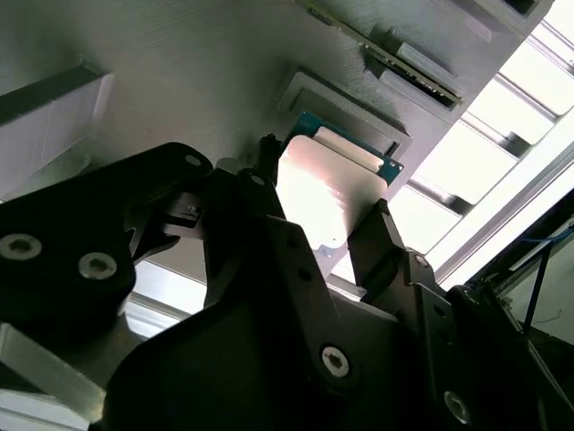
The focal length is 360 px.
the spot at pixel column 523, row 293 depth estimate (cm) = 115.4
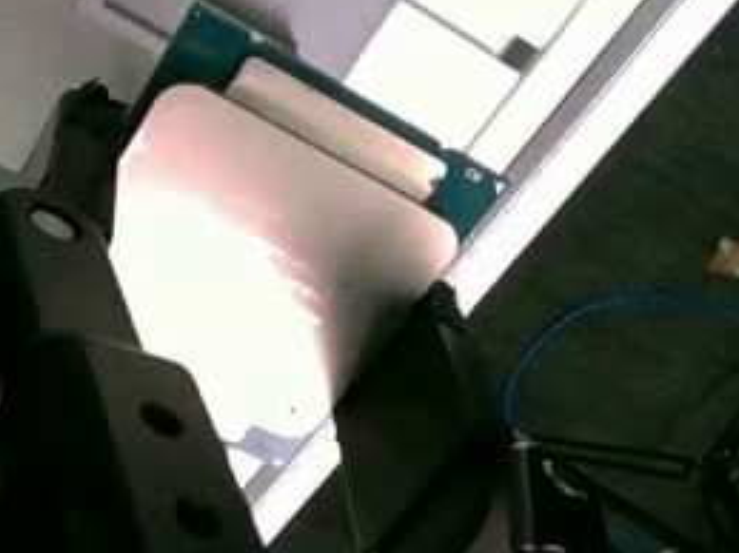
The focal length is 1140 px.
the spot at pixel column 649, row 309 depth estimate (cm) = 137.0
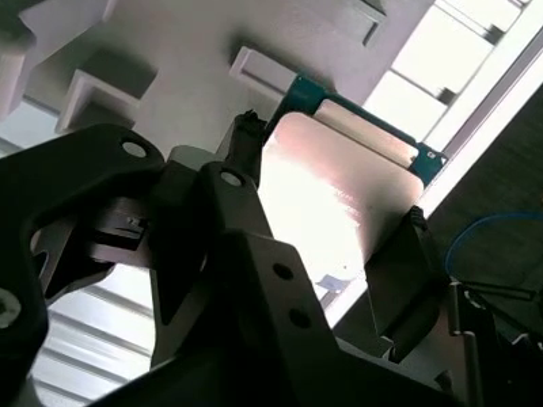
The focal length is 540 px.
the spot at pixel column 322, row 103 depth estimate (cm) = 15.2
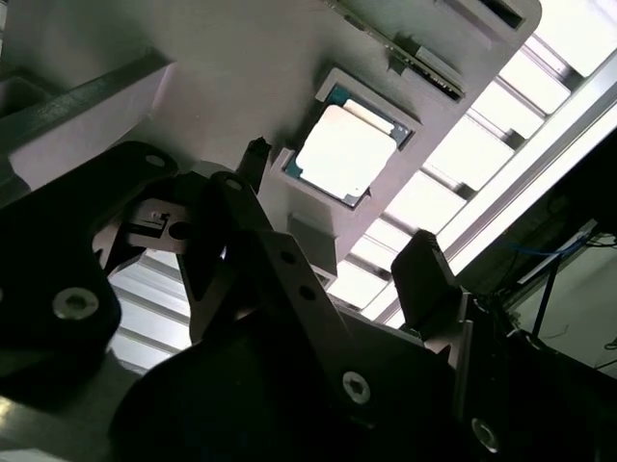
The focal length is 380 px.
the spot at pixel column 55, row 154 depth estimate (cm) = 11.2
